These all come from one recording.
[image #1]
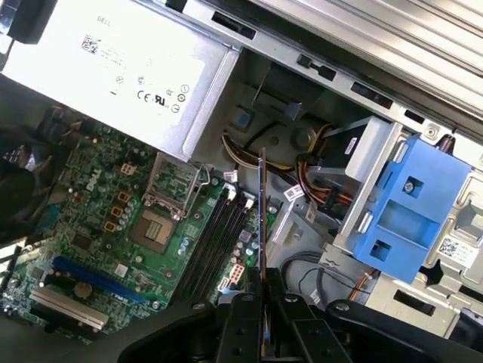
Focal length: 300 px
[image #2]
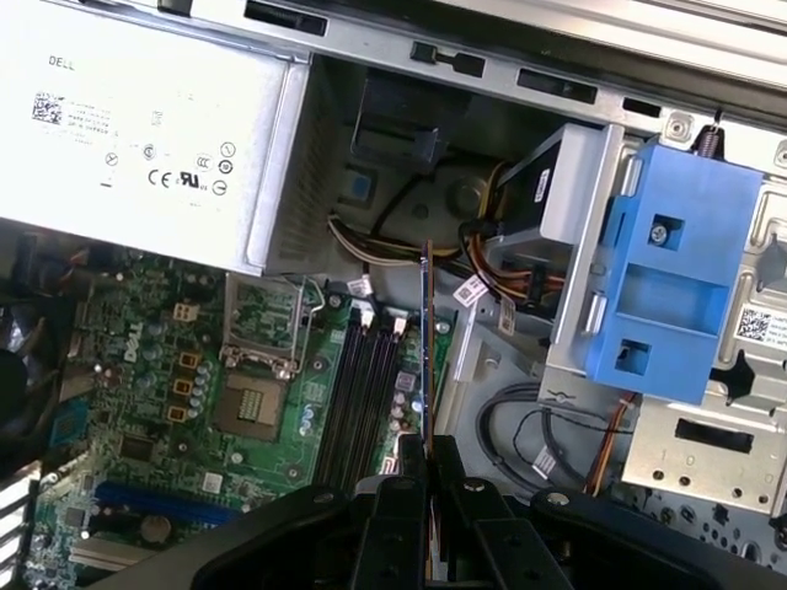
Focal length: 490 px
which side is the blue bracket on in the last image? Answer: right
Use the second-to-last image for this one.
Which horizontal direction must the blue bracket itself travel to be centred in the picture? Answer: left
